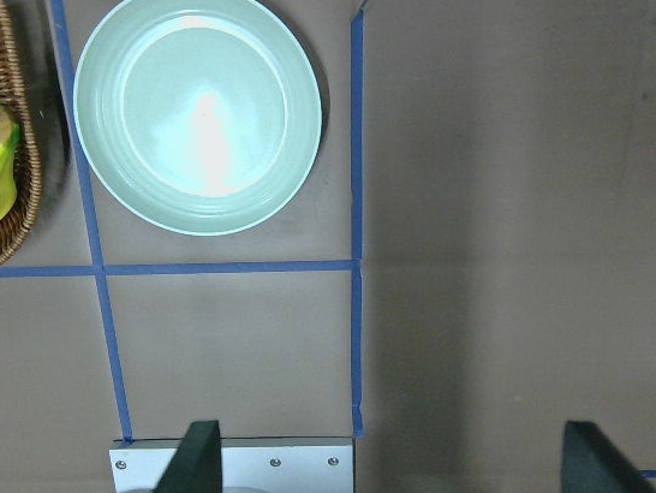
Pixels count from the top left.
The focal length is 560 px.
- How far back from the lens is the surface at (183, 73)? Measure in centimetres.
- approximately 46 cm
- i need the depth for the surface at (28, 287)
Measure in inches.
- approximately 21 in
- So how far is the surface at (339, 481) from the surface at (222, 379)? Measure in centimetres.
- approximately 17 cm
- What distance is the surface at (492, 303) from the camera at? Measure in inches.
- approximately 21 in
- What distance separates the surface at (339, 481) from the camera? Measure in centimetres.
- approximately 58 cm
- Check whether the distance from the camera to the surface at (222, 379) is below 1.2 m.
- yep
